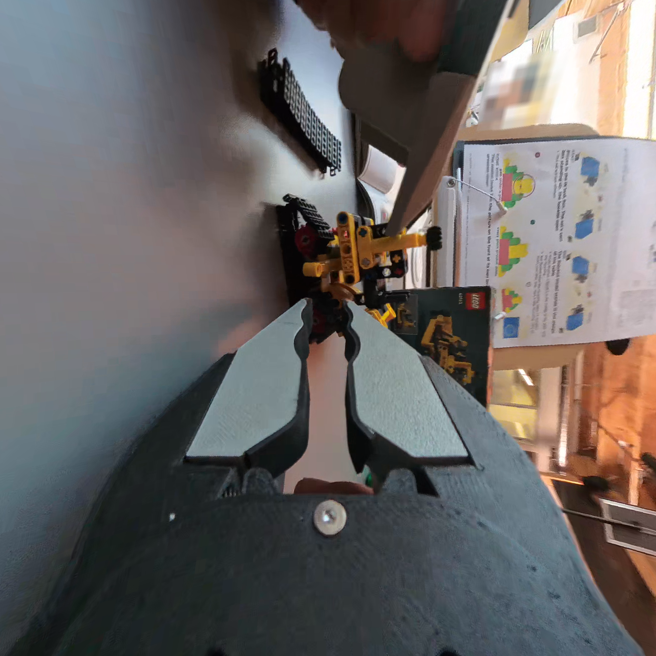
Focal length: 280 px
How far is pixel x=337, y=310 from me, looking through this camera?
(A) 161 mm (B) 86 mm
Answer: A
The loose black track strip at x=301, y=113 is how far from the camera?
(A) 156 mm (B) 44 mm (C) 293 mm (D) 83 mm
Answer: A
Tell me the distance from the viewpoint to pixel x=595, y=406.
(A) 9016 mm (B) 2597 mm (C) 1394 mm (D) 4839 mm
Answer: D
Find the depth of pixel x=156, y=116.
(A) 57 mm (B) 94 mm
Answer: B
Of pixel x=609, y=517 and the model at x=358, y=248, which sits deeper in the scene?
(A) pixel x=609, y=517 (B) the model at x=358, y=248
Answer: A
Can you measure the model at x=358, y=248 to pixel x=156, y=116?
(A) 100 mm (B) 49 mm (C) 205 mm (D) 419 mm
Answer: A
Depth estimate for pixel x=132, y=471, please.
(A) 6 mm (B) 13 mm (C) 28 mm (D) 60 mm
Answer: D
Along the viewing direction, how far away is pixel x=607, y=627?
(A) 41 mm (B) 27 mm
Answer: A
